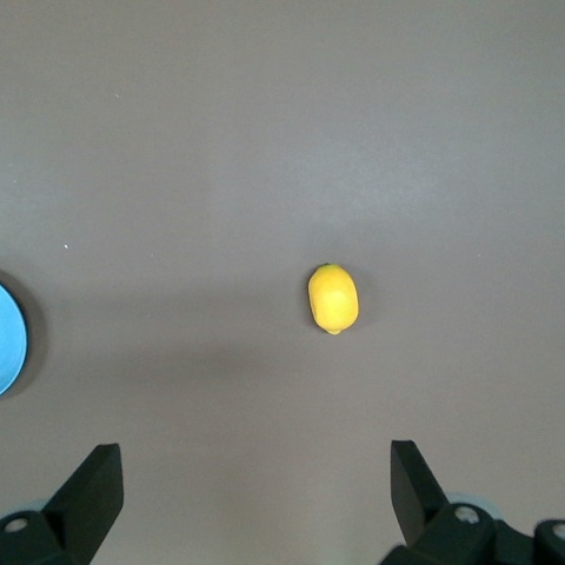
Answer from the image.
The lemon near x=332, y=287: nearer than 24cm to the end effector's fingertips? (yes/no) Answer: No.
